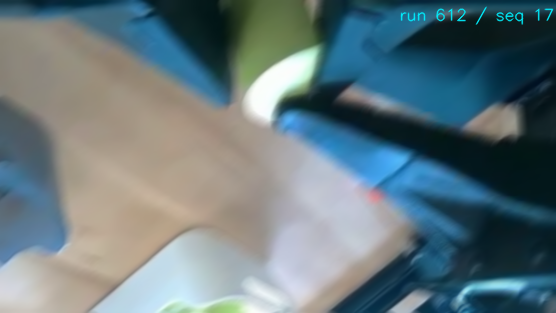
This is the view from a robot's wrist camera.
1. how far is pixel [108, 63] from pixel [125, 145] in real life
Roughly 59 millimeters.
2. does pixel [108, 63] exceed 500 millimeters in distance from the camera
No.
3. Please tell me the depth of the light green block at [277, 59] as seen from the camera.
Roughly 87 millimeters.
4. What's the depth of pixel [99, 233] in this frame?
Roughly 303 millimeters.
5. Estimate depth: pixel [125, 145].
Roughly 268 millimeters.
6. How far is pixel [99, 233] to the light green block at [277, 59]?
Roughly 267 millimeters.
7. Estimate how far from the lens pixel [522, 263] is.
Roughly 91 millimeters.
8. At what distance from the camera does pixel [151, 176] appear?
Roughly 290 millimeters.
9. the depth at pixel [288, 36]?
Roughly 88 millimeters.
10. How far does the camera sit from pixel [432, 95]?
Roughly 124 millimeters.
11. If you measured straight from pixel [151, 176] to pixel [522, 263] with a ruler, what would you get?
Roughly 252 millimeters.
